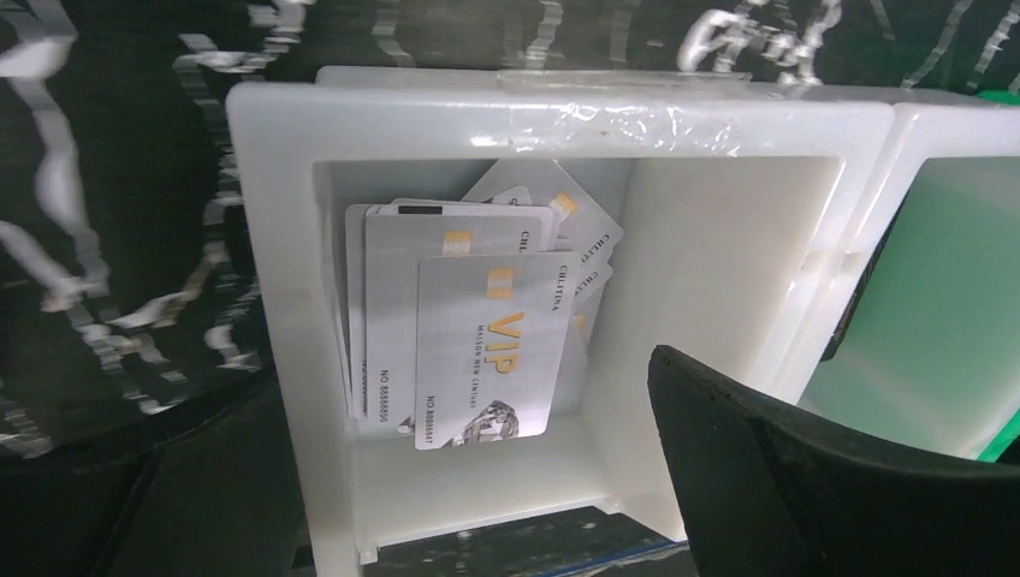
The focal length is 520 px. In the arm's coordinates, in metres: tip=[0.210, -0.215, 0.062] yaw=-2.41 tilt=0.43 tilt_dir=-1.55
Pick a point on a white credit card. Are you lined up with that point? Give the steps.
White credit card: pixel (493, 299)
Where the gripper would land: (468, 302)
Gap right in the image ≈ 0.009 m
Gap up in the image ≈ 0.000 m
Image right, in the arm's axes = (cos(yaw), sin(yaw)) = (cos(-2.41), sin(-2.41)) = (-0.744, -0.668)
Image up, in the arm's axes = (-sin(yaw), cos(yaw)) = (0.668, -0.744)
Move = gap right × image right + gap up × image up = 0.009 × (-0.744, -0.668) + 0.000 × (0.668, -0.744) = (-0.007, -0.006) m
Target = tip + move = (0.210, -0.215) + (-0.007, -0.006) = (0.203, -0.221) m
Length of the move = √((-0.007)² + (-0.006)²) = 0.009 m
Lined up (within 0.02 m)? 0.009 < 0.02, so yes
